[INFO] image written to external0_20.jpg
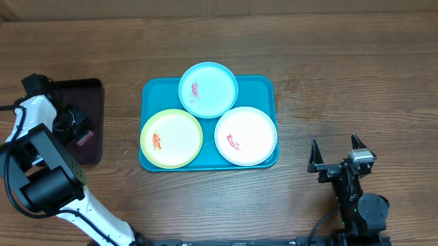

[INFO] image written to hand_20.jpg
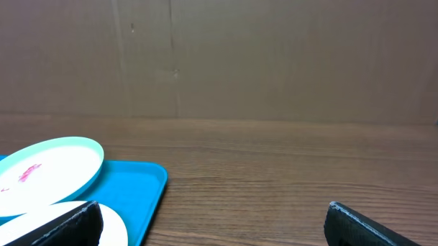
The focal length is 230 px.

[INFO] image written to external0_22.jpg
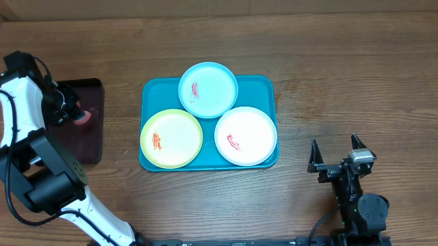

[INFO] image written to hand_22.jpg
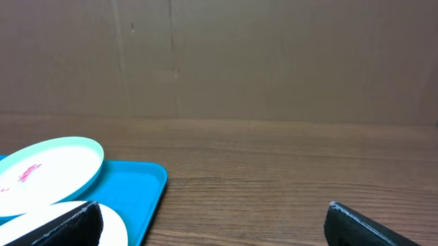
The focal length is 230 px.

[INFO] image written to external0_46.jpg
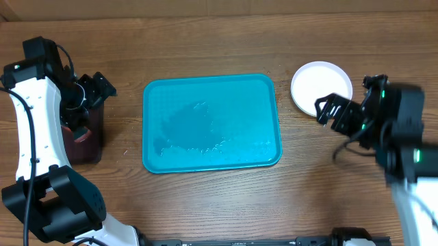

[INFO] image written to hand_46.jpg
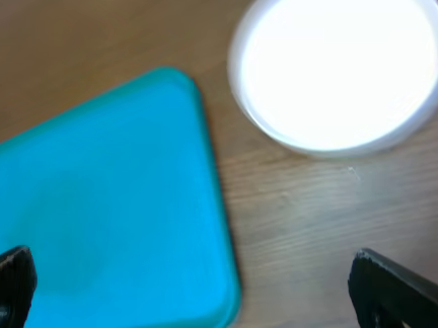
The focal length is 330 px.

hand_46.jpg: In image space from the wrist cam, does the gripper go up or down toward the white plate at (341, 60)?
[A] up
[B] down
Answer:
A
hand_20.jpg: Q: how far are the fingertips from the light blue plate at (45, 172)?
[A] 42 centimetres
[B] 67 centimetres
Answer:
A
